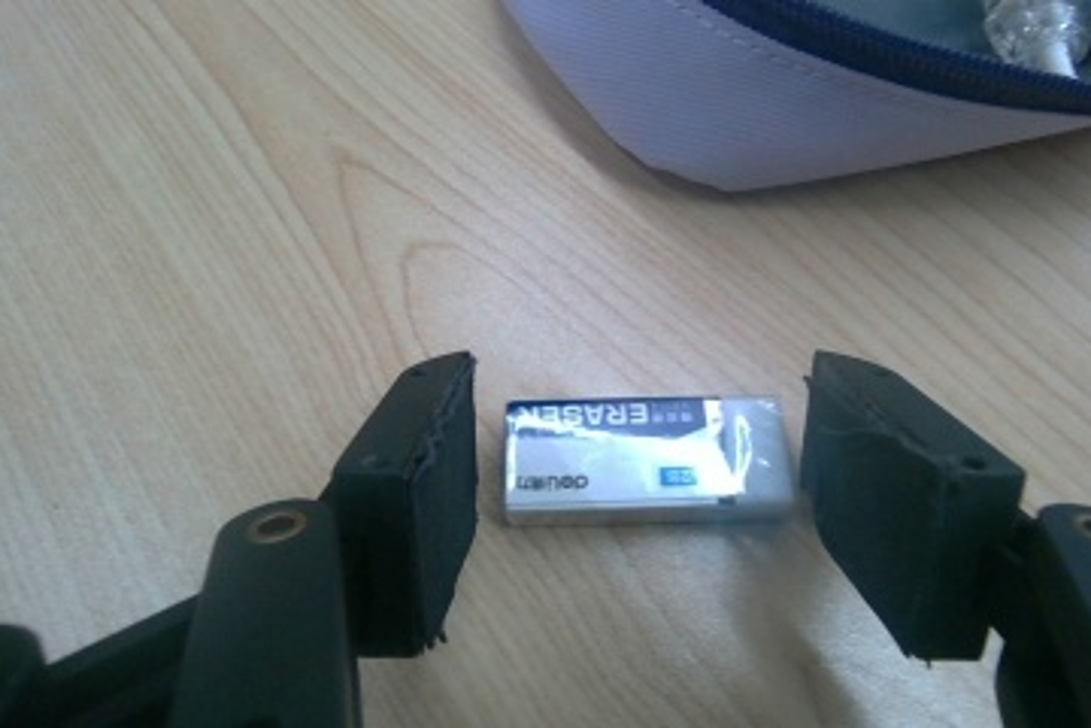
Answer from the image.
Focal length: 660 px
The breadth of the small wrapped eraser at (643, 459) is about 1.8 cm.
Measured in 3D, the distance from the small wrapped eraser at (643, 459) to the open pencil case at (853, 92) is 6.9 cm.
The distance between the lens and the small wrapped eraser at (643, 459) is 9.8 cm.
